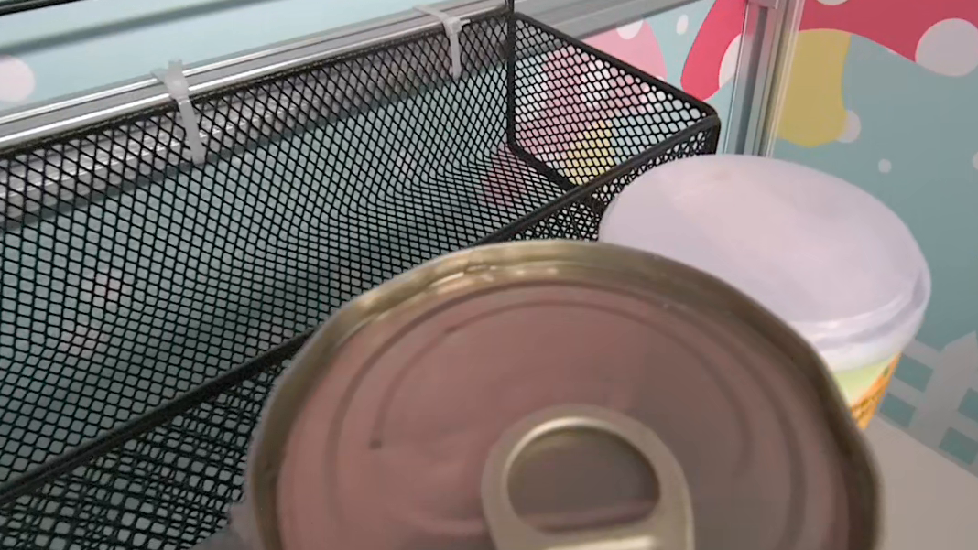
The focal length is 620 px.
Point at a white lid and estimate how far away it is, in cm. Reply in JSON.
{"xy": [766, 222], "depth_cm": 14.9}
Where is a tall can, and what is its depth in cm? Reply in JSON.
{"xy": [565, 493], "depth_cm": 6.9}
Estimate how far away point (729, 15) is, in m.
0.547
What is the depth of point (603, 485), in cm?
7.0
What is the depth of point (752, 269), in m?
0.135
